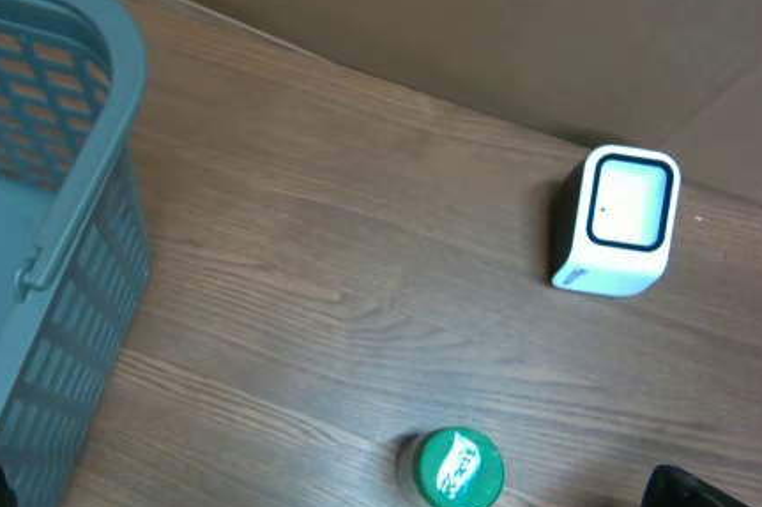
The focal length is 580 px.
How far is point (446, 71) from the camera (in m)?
0.614
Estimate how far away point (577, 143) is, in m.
0.630
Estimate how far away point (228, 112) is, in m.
0.618
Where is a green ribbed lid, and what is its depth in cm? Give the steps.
Pixel: (457, 463)
Endpoints: (414, 471), (504, 471)
Apparent size = 504 - 414 = 90 px
True size ≈ 6.9 cm
Distance from the camera = focal length * true size / apparent size = 580 * 6.9 / 90 = 44.5 cm
